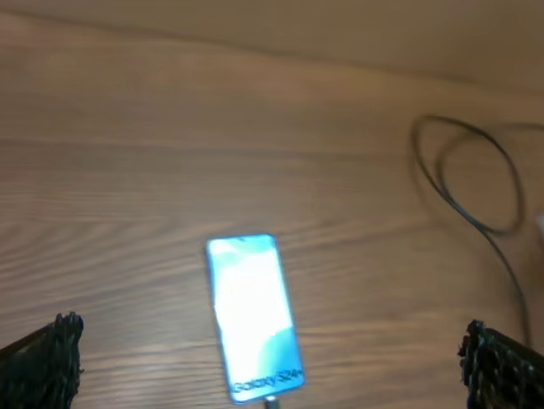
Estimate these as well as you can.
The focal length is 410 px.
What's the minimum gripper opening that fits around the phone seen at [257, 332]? Maybe 76 mm.
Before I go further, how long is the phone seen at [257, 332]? Best guess, 156 mm.
